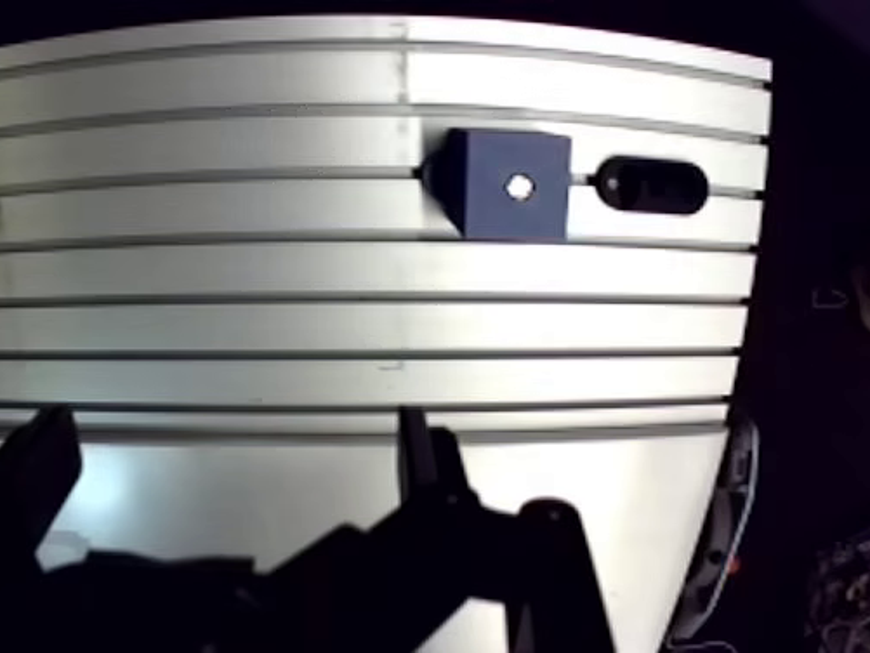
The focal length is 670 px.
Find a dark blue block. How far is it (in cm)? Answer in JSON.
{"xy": [483, 157], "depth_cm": 42.9}
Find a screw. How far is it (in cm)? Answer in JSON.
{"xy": [520, 186], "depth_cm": 43.7}
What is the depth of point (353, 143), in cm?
49.1
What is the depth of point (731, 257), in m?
0.524
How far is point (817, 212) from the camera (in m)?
1.473
